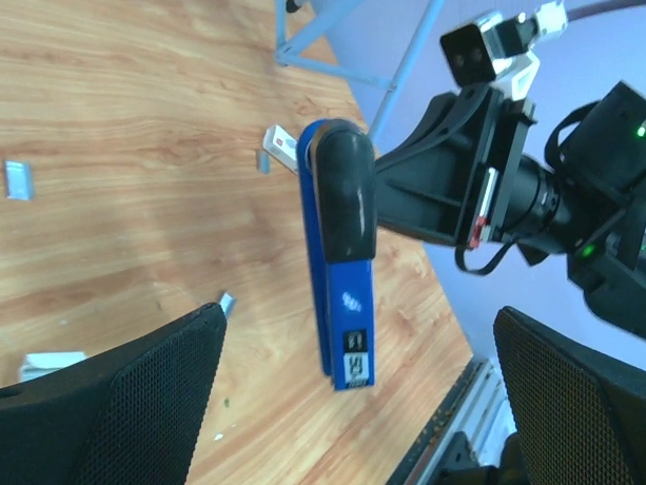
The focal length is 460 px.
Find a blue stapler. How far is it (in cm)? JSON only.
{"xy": [334, 148], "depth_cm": 20.3}
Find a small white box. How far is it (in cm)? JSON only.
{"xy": [278, 142], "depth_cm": 49.7}
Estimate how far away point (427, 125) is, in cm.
29.9
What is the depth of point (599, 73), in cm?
61.4
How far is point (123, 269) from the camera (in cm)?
31.7
